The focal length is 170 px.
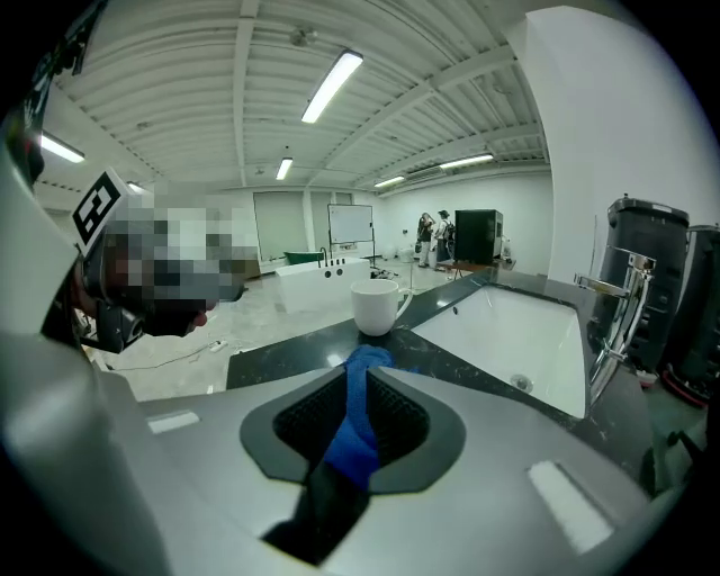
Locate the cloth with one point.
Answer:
(368, 361)

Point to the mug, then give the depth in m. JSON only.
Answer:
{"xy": [377, 306], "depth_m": 0.246}

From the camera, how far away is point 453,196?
4120mm

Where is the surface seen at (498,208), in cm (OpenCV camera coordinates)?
(344.1, -190.9, 329.0)

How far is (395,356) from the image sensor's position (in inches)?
9.18

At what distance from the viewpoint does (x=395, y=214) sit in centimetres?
535.4

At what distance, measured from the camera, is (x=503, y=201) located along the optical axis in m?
3.154

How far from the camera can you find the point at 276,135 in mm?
2162

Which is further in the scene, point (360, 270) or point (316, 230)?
point (316, 230)

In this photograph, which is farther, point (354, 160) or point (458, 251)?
point (354, 160)

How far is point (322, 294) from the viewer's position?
102.30 inches

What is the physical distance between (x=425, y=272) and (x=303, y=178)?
4.337 meters

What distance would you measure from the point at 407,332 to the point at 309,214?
541.2 centimetres

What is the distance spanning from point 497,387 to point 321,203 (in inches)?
223.95

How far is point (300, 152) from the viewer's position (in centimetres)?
291.4

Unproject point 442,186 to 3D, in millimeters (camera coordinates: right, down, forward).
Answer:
(2435, -2928, 4281)

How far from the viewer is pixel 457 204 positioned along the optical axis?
13.462 ft

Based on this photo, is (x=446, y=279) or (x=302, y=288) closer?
(x=302, y=288)

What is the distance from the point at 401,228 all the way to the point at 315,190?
300.5 centimetres
